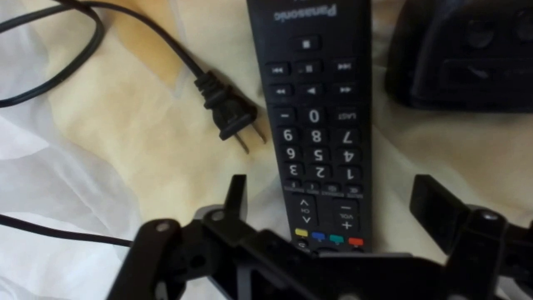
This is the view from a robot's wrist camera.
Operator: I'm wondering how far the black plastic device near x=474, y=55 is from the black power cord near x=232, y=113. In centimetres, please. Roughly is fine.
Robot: 11 cm
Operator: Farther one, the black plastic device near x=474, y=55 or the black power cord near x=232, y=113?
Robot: the black power cord
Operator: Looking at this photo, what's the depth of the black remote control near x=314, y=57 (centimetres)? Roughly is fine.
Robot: 13 cm
